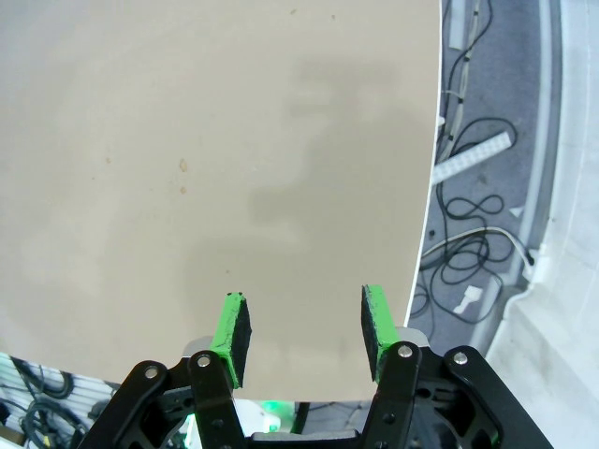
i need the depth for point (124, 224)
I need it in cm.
30.0 centimetres
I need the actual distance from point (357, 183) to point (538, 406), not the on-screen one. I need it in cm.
140.1 centimetres
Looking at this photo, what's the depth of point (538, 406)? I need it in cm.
100.9 centimetres
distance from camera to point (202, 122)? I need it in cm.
27.0 centimetres
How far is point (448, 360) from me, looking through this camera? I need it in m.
0.095 metres
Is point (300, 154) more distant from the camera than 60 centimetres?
no
